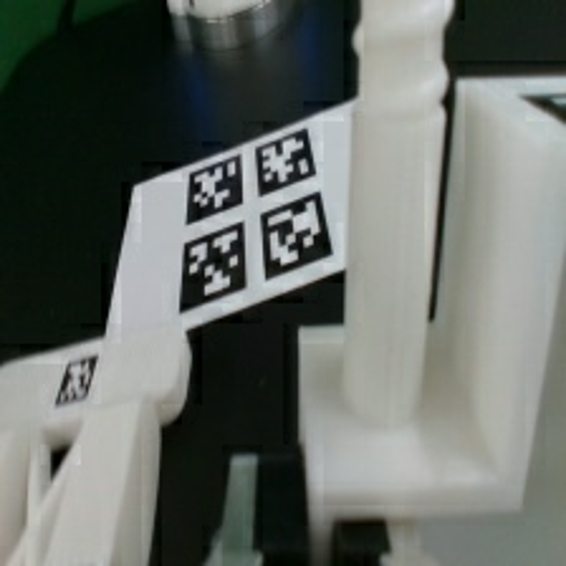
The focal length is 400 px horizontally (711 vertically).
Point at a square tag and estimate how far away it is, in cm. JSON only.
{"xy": [296, 233], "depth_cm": 29.1}
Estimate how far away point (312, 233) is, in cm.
28.8
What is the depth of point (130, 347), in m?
0.23
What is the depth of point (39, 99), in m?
0.53
